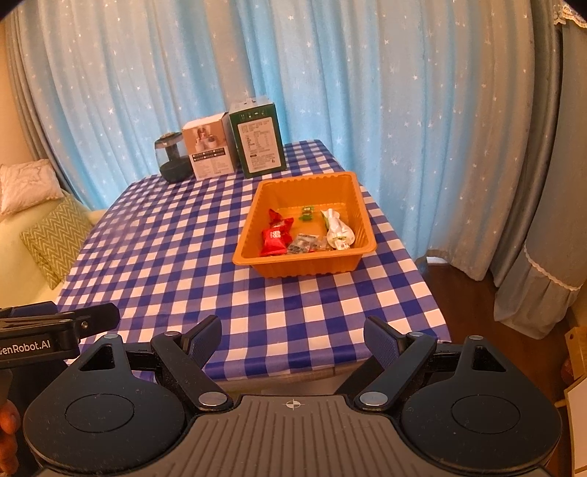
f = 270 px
Q1. From where this photo was taken, how far away is the orange tray at x=273, y=191? I need it in inches. Tell me briefly. It may not be in the frame, in which case answer 'N/A'.
A1. The orange tray at x=273, y=191 sits 23.8 in from the camera.

Q2. Point to a small green candy, then give the depth in inches. It may not be in the frame, in which case answer 'N/A'.
A2. x=305, y=213, 22.6 in

Q3. Now determine: pixel x=513, y=232 or the green box at x=259, y=138, which is farther from the camera? Use a full sentence. It may not be in the frame, in which case answer 'N/A'.
A3. Checking pixel x=513, y=232 against the green box at x=259, y=138, the farther from the camera turns out to be pixel x=513, y=232.

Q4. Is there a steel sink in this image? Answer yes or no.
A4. no

